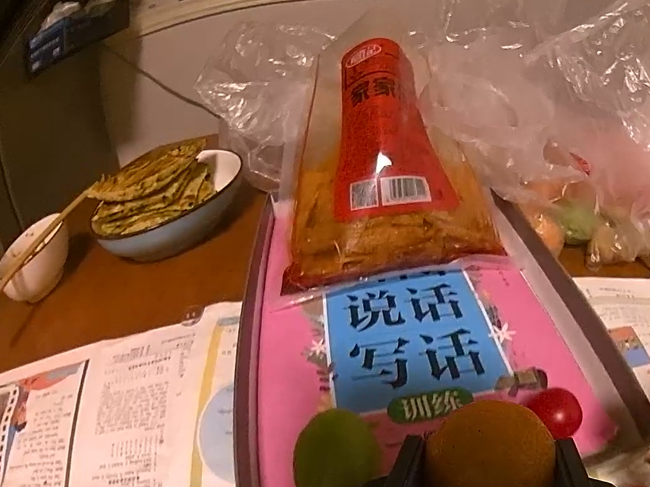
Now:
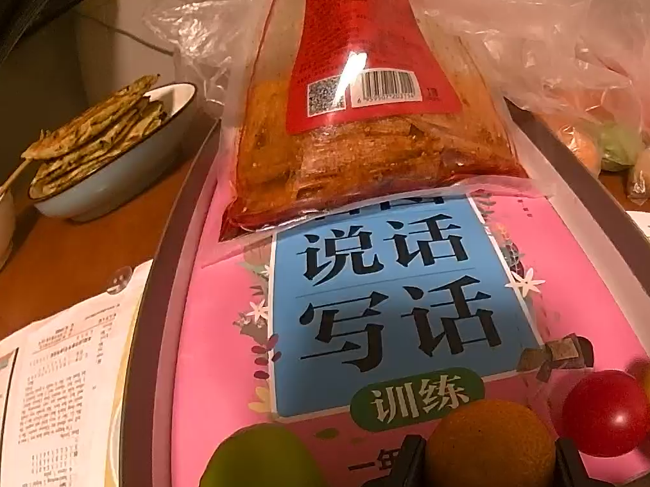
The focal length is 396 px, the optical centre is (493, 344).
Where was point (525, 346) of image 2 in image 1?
[500, 374]
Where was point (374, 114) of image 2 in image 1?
[398, 210]
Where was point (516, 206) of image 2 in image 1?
[498, 277]
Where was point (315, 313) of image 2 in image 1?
[360, 350]
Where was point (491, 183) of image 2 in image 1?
[480, 260]
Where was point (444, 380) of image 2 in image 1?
[448, 395]
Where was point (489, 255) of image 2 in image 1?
[477, 314]
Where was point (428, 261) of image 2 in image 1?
[435, 317]
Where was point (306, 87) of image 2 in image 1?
[349, 185]
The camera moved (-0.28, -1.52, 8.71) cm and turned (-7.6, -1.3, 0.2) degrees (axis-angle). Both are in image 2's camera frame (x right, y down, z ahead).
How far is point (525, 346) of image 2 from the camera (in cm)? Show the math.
Match in image 1: (500, 374)
Lens distortion: small
With the camera's turn undone = (500, 374) rotated by (7.6, 1.3, -0.2) degrees = (509, 321)
Disparity in y = 321 - 346 = -25 px
Pixels from centre = 321 - 344 = -23 px
Depth = (focal length * move down - pixels from centre * move ahead) / disparity = (396 * (-1.52) - (-23) * 8.71) / (-25) = (-601.92 - (-200.33)) / (-25) = -401.59 / (-25) = 16.1 cm
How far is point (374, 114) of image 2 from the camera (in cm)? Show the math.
Match in image 1: (398, 210)
Lens distortion: too large to triangulate
Estimated depth ~ 17.1 cm
